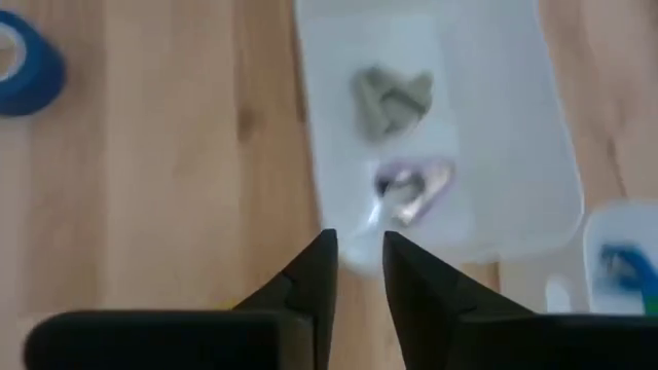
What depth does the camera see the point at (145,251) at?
That's 21 cm.
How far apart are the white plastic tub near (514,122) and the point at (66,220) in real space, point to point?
Estimated: 32 cm.
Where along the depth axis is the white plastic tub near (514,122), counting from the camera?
That's 26 cm.
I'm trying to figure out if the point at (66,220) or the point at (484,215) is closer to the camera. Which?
The point at (66,220) is closer to the camera.
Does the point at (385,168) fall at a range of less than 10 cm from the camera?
No
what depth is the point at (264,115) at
The camera is 24 cm from the point at (264,115).
